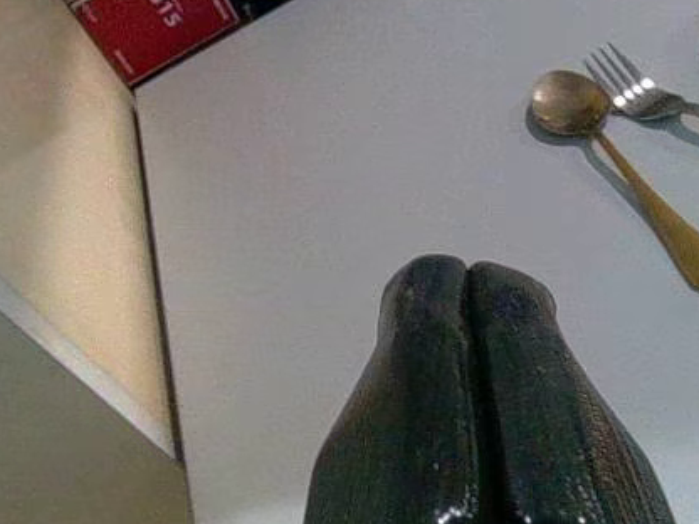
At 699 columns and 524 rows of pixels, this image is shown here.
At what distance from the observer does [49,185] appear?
409 mm

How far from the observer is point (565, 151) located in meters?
0.367

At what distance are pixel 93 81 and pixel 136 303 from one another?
0.332 m

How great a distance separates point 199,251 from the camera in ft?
1.527

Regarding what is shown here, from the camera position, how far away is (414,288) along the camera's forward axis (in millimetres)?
84

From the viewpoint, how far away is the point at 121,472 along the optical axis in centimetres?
32.5

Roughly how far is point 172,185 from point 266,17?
0.304m

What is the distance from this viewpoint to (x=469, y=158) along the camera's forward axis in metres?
0.401

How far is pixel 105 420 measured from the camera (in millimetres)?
309

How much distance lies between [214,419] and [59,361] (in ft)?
0.269

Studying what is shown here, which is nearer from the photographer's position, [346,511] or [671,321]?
[346,511]

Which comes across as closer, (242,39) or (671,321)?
(671,321)

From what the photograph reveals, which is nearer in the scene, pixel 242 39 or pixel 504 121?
pixel 504 121

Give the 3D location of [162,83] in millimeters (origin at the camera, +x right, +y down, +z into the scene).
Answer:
(-201, -194, 753)

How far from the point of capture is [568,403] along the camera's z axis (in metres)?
0.064

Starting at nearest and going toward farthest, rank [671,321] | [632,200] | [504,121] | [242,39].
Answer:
1. [671,321]
2. [632,200]
3. [504,121]
4. [242,39]

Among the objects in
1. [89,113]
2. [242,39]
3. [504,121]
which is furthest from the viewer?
[242,39]

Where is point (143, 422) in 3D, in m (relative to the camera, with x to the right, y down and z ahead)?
(-0.095, 0.074, 0.328)

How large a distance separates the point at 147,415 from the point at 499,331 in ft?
0.967

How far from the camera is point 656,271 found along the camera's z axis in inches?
11.19

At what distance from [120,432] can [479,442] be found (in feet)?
0.929

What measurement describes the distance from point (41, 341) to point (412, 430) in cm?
25.4

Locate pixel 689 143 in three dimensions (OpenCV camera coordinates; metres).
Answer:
(0.171, -0.060, 0.330)
